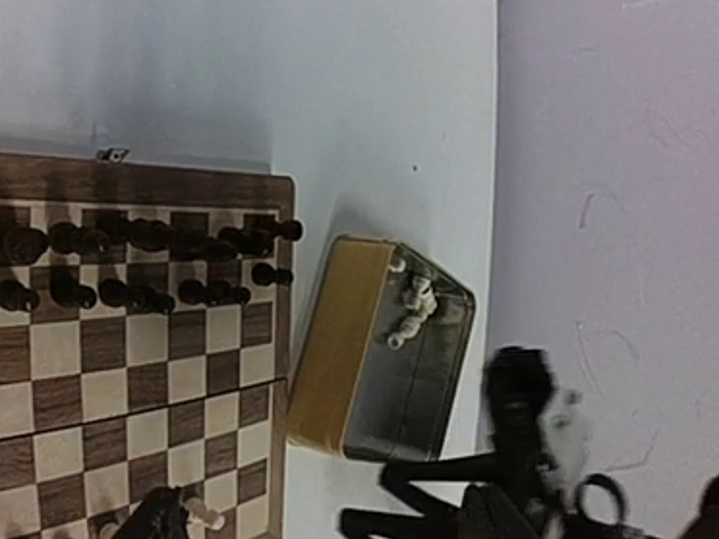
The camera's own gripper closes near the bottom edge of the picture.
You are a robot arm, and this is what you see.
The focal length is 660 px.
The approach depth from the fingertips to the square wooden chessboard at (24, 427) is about 15 cm.
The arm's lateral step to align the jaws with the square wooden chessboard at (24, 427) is 16 cm to the left.
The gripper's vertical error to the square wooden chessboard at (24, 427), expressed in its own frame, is 16 cm down.
